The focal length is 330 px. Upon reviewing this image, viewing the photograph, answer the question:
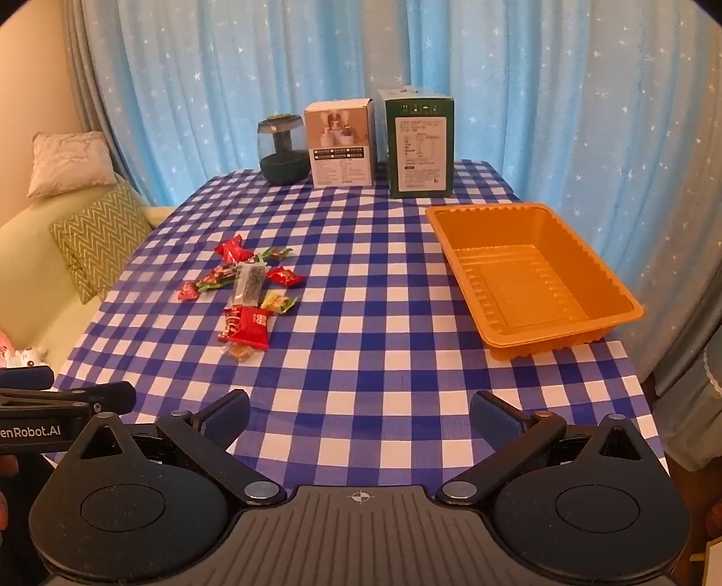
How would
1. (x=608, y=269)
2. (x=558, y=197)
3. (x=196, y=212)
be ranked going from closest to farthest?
1. (x=608, y=269)
2. (x=196, y=212)
3. (x=558, y=197)

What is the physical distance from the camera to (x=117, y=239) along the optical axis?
3.565 ft

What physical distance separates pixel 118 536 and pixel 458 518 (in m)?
0.058

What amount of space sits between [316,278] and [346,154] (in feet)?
1.127

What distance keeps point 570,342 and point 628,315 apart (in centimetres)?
7.8

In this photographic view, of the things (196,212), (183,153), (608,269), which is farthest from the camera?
(183,153)

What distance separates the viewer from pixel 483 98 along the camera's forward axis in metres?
0.697

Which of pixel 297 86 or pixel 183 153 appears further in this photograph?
pixel 183 153

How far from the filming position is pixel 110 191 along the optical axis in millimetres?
1084

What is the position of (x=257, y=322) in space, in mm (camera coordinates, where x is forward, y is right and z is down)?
(393, -122, 12)

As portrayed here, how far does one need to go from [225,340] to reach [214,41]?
1.045 m

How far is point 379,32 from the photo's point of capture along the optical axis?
1.993 ft

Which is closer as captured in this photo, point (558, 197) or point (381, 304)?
point (381, 304)

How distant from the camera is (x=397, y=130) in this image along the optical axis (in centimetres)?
54.8

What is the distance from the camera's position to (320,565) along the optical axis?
0.039 meters

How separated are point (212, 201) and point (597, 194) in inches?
40.65

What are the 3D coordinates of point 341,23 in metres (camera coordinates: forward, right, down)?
(0.710, -0.053, -0.835)

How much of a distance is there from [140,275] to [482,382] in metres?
0.591

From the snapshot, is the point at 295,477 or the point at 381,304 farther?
the point at 381,304

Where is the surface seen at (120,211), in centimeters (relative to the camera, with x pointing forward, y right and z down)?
(110.0, -99.2, -41.9)

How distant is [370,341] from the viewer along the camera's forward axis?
0.388m

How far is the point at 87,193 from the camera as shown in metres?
1.019

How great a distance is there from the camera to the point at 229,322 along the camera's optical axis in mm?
404
